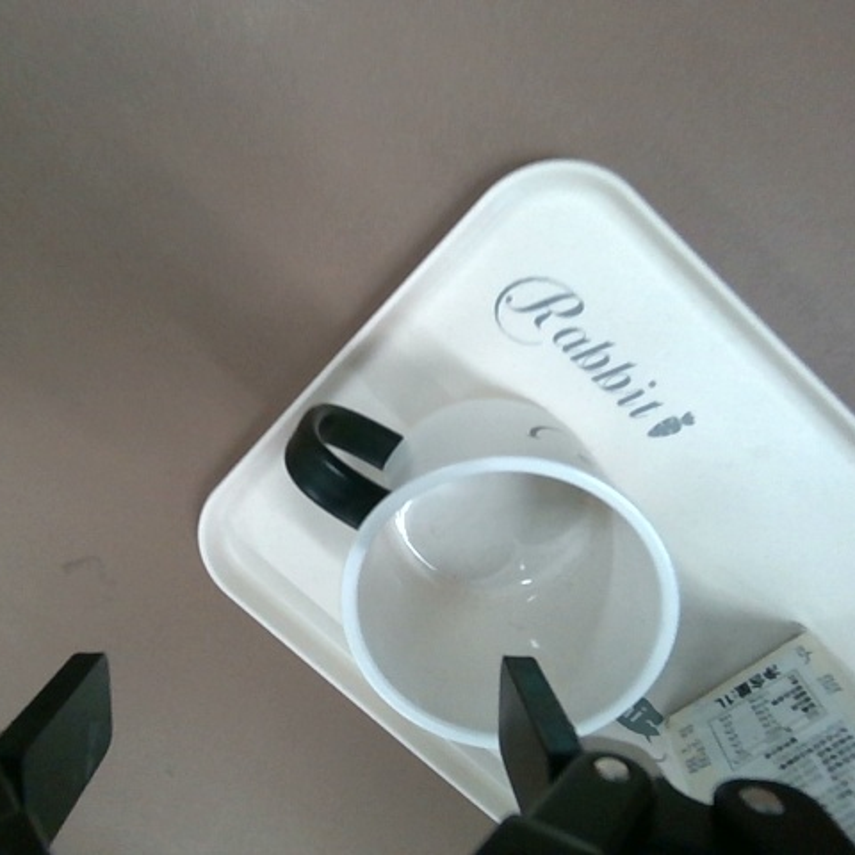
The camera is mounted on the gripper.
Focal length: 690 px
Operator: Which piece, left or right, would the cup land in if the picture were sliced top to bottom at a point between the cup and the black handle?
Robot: right
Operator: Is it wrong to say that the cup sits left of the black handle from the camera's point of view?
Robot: yes
